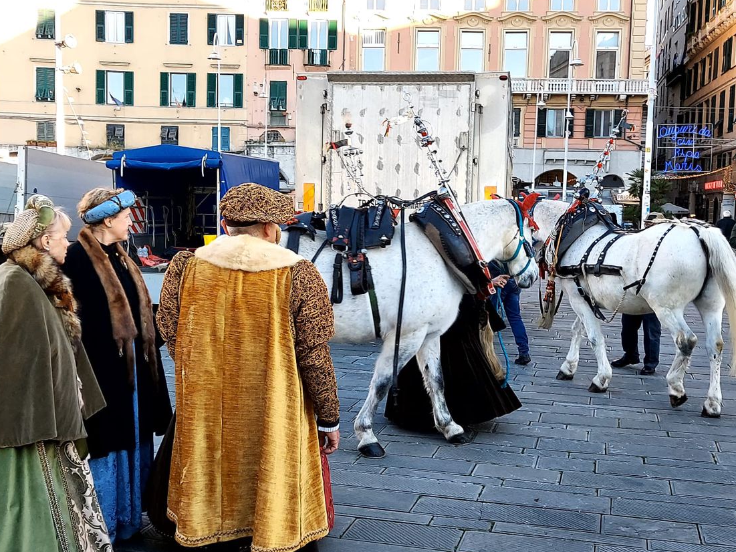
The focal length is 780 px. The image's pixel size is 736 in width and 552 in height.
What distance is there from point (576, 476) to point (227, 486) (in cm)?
276

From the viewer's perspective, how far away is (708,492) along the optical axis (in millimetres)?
4506

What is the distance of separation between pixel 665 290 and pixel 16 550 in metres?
5.39

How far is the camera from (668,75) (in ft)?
168

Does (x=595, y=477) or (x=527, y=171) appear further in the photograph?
(x=527, y=171)

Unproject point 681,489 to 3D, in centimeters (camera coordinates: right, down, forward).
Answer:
(184, 126, 456)

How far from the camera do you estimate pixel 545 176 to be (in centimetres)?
4070

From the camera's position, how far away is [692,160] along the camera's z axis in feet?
132

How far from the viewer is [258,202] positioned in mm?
2748

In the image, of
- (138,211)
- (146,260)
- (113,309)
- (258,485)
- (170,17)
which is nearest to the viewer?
(258,485)

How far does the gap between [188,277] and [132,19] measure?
38954 millimetres

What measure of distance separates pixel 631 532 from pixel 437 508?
3.27ft

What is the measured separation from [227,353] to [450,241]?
2.68m

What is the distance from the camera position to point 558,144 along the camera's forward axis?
39.9 metres

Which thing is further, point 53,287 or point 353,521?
point 353,521

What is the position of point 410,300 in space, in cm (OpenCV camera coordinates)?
(27, 16, 507)

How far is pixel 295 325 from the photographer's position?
8.90 feet

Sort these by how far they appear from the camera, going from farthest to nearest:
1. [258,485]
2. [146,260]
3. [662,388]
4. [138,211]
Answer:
[138,211]
[146,260]
[662,388]
[258,485]

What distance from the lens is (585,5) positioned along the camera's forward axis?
39.6m

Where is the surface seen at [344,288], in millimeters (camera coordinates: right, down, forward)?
(-152, 81, 5063)

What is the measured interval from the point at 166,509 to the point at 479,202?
3280 mm

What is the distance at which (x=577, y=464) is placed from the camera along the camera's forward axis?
5041mm

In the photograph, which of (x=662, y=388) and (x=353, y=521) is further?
(x=662, y=388)
